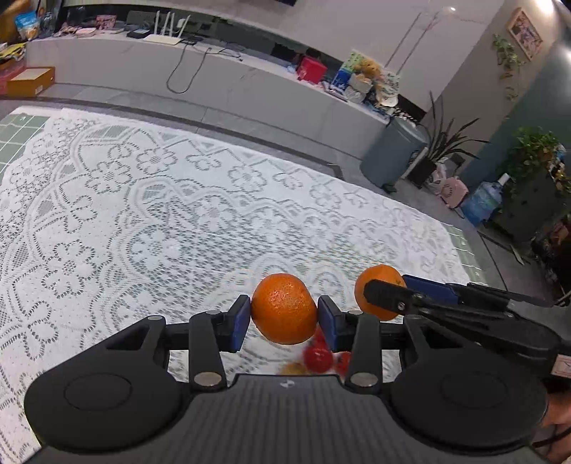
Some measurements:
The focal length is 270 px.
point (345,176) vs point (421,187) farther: point (421,187)
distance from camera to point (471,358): 6cm
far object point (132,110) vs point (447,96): point (447,96)
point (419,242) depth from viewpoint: 49cm
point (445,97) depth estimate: 147cm
